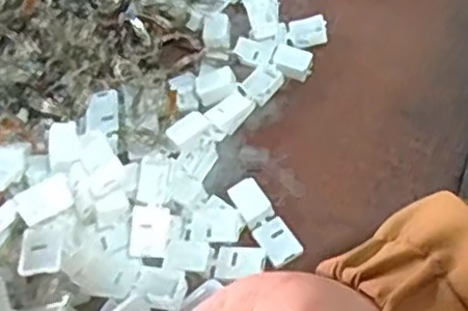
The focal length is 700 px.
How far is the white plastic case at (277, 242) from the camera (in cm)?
39.6
